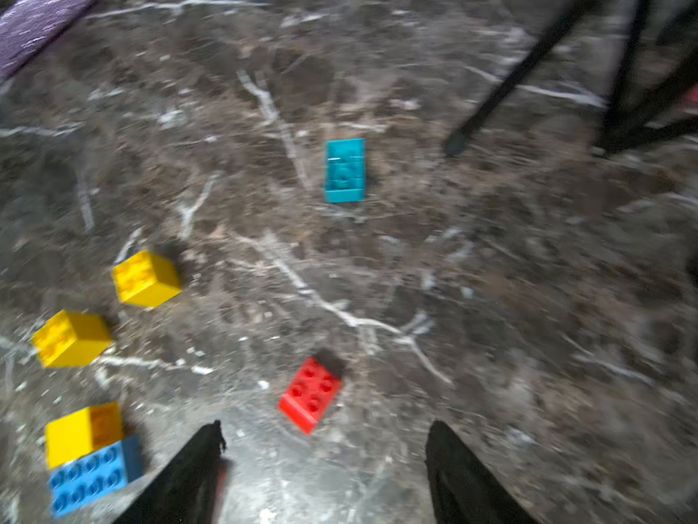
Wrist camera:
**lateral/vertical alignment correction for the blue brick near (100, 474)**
18cm left / 15cm down

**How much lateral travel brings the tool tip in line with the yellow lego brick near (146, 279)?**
15cm left

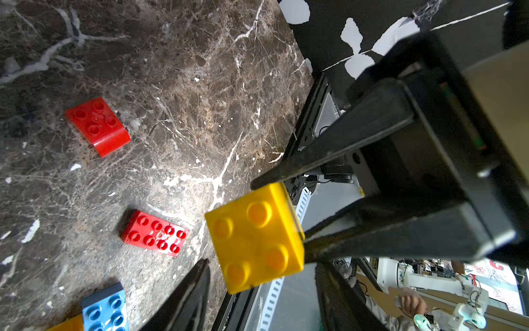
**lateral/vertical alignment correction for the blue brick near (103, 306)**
15cm left / 11cm down

